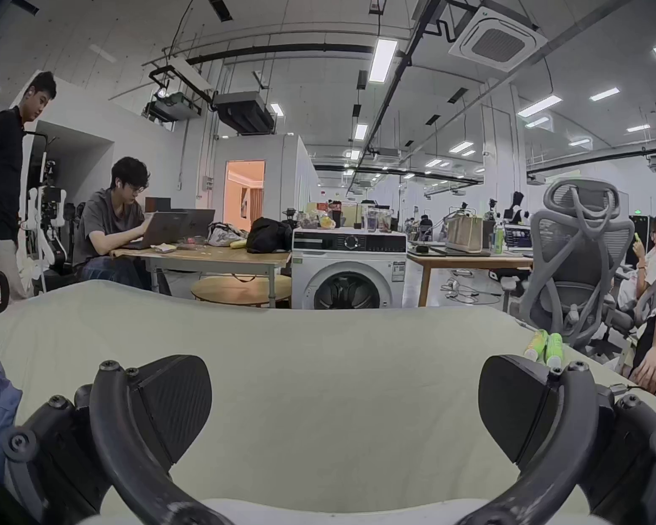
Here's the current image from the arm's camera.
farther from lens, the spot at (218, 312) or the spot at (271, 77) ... The spot at (271, 77).
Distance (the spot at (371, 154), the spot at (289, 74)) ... 3.75 metres.
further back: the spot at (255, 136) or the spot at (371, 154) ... The spot at (371, 154).
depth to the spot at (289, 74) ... 5.22 metres.
